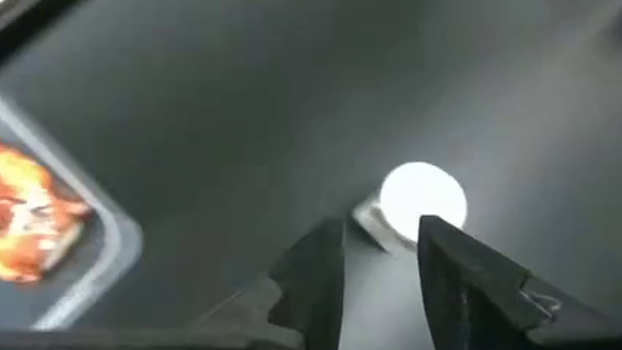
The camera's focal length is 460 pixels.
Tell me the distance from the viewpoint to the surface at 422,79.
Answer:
394 millimetres.
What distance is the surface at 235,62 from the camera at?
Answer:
392 millimetres.
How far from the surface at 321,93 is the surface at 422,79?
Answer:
89 millimetres.
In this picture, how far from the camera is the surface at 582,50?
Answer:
403 millimetres.
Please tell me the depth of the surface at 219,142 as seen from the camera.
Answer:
380 millimetres.
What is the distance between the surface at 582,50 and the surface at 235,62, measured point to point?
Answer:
313 millimetres.
